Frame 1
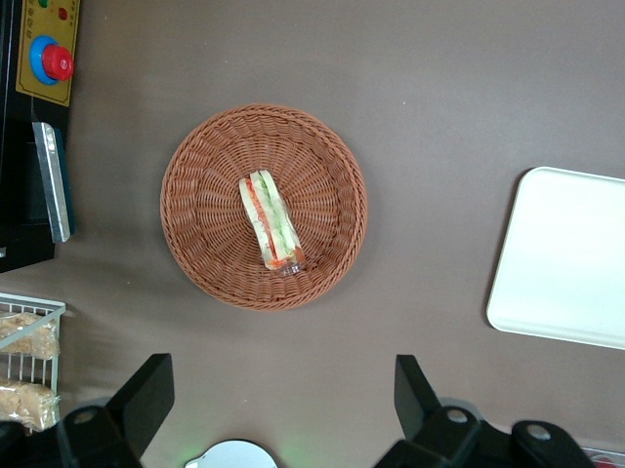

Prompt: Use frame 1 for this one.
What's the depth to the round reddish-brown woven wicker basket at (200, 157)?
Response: 55.2 centimetres from the camera.

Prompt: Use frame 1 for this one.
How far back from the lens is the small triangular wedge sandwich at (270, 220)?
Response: 49.5 centimetres or so.

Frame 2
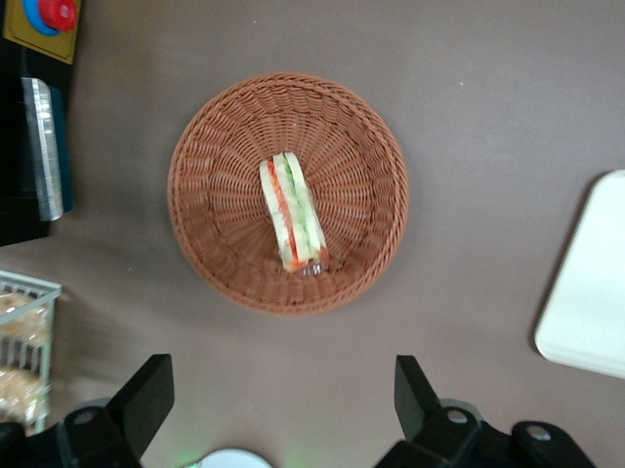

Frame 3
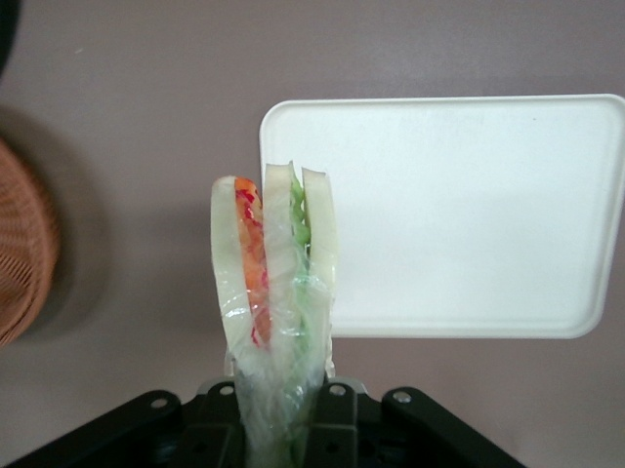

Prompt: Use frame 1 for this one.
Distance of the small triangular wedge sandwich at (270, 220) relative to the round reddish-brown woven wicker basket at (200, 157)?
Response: Around 15.6 centimetres.

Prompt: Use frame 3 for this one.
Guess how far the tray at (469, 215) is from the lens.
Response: The camera is 41.4 centimetres from the tray at (469, 215).

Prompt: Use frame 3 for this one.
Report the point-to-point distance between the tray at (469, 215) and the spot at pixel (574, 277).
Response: 14.2 centimetres or so.

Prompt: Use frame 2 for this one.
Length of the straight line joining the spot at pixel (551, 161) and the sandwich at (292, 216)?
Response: My estimate is 33.8 centimetres.

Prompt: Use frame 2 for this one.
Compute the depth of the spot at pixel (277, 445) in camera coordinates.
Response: Its depth is about 59.0 centimetres.

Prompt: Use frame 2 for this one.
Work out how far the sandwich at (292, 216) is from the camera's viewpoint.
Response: I'd estimate 41.5 centimetres.

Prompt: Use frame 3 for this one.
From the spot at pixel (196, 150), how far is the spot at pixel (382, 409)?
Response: Roughly 36.8 centimetres in a straight line.

